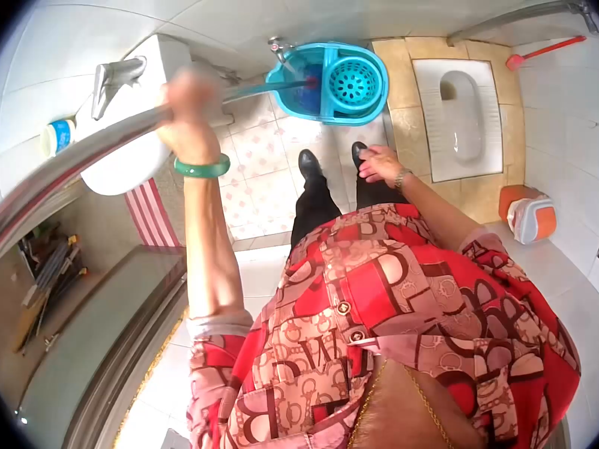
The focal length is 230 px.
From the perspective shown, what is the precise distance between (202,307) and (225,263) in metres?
0.064

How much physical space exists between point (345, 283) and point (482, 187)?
1.070 meters

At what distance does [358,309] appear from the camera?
0.183 metres

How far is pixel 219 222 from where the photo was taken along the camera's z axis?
265 millimetres

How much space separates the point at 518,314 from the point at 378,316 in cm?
12.2

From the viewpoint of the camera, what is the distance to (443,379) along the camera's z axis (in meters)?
0.092

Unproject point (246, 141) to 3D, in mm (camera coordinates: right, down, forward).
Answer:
(-275, -423, 1101)

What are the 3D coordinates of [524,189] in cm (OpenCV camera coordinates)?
(120.8, -19.1, 78.2)

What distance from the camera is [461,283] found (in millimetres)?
151

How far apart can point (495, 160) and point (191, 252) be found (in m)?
1.221

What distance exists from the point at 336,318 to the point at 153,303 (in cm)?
93.5

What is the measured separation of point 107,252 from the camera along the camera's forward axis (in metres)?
1.352

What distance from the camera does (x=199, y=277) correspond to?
251 mm

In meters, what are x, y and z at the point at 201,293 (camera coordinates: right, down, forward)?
(-0.118, 0.082, 0.251)

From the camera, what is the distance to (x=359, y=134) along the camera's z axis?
1.000m

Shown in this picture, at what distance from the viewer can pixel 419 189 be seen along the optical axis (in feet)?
1.155

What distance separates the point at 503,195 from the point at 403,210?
0.933 meters

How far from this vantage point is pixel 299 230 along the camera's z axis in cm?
61.4
